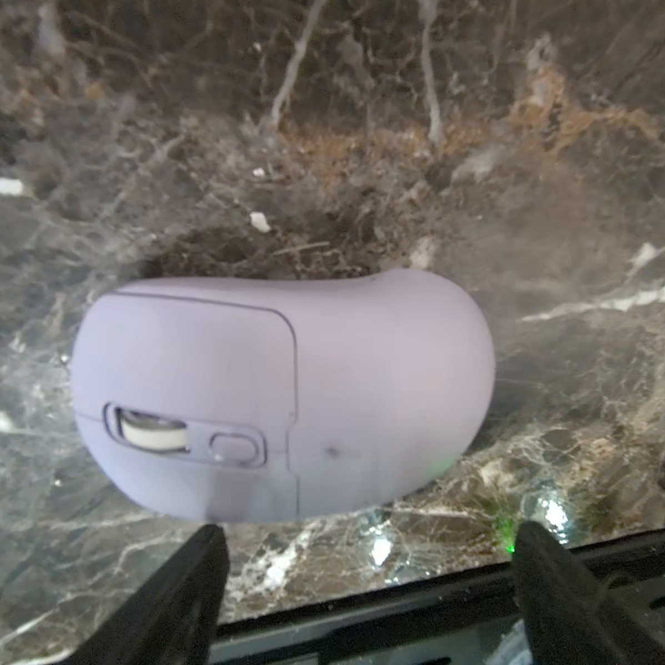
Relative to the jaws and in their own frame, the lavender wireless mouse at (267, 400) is 2.2 centimetres left, 4.2 centimetres up and 0.0 centimetres forward.
